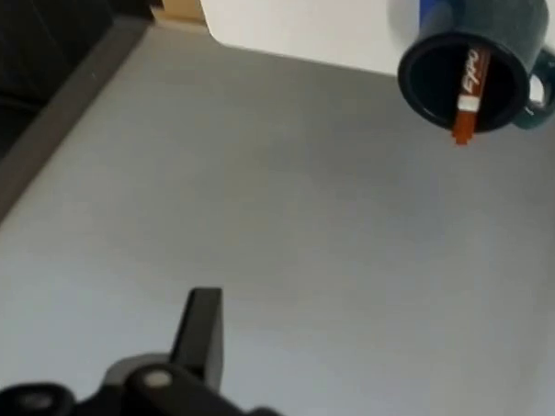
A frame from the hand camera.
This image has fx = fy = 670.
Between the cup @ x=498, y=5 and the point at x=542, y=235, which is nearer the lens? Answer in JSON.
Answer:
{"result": "cup @ x=498, y=5"}
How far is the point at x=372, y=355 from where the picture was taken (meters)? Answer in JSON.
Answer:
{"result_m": 1.190}
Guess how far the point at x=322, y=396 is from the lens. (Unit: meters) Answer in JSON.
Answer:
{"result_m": 1.165}
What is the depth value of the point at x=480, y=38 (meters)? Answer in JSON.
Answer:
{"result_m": 0.498}
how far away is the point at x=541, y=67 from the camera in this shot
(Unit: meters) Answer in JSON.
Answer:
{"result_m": 0.568}
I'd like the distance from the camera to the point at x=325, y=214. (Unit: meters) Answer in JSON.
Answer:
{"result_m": 1.382}
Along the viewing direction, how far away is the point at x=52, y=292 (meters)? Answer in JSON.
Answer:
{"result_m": 1.428}
